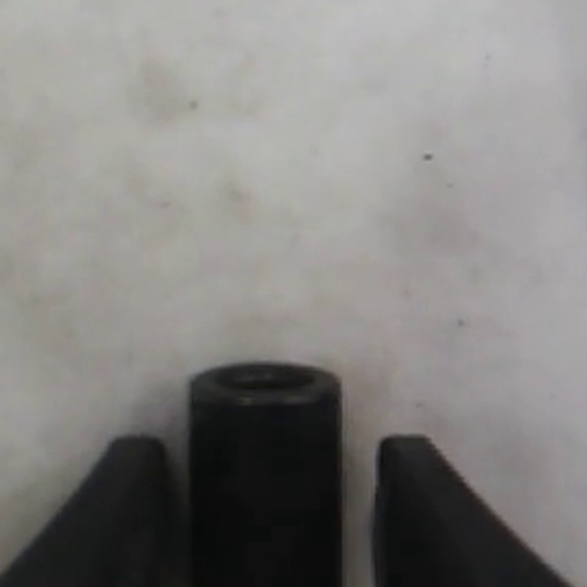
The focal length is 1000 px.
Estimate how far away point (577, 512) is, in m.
0.127
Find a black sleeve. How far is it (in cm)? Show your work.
Pixel: (268, 526)
Edge pixels: (188, 529), (343, 529)
Apparent size = 343 - 188 = 155 px
True size ~ 1.6 cm
Distance from the camera = focal length * true size / apparent size = 1000 * 1.6 / 155 = 10.3 cm
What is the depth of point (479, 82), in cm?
11.9
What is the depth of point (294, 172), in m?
0.115
